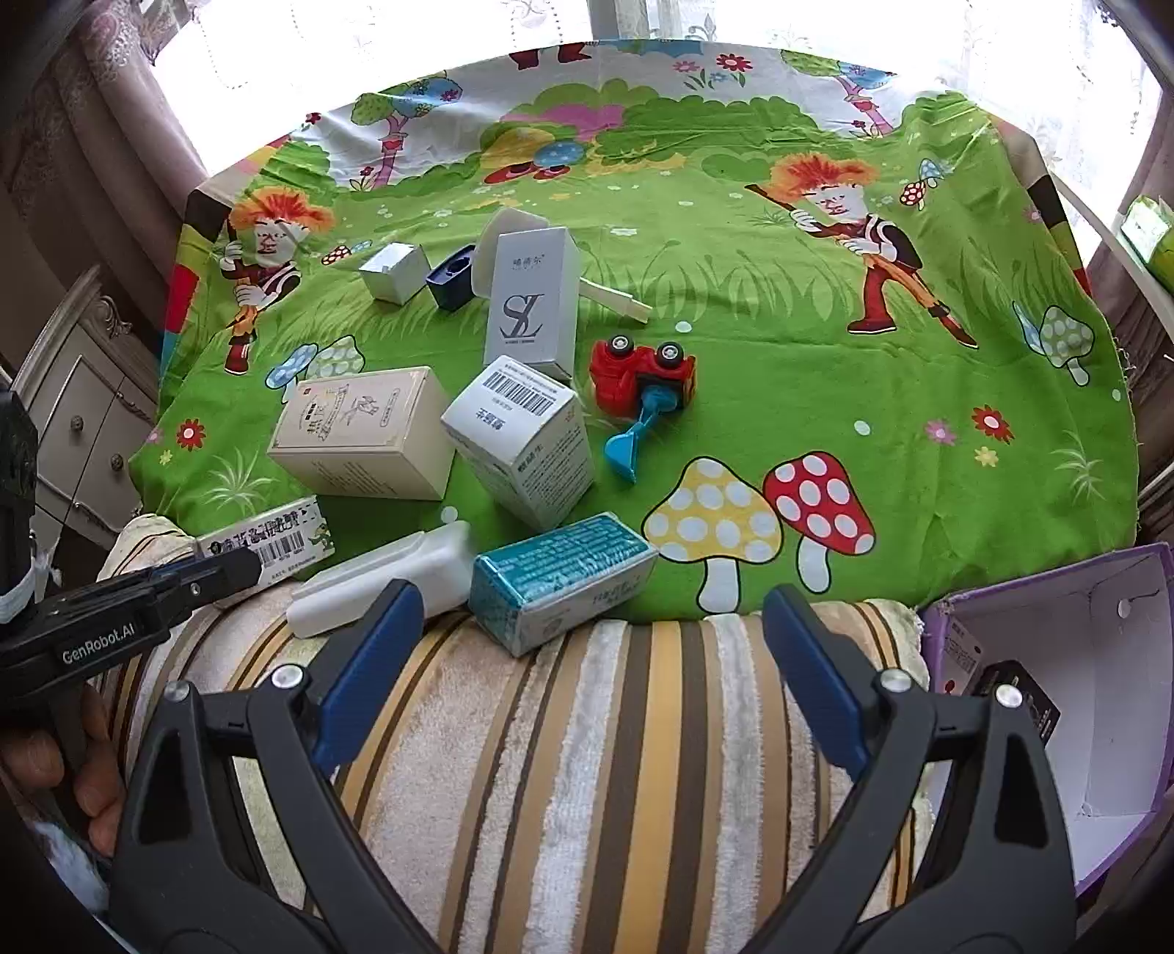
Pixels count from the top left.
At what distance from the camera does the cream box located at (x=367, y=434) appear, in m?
about 0.194 m
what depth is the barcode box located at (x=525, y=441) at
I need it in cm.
about 15.5 cm
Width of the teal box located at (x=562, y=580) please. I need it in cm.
about 3.6 cm
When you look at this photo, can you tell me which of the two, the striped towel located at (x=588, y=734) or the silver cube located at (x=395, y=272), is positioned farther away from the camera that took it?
the silver cube
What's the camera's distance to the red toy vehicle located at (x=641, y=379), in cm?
about 22.0 cm
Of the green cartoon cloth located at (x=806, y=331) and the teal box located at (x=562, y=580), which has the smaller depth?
the teal box
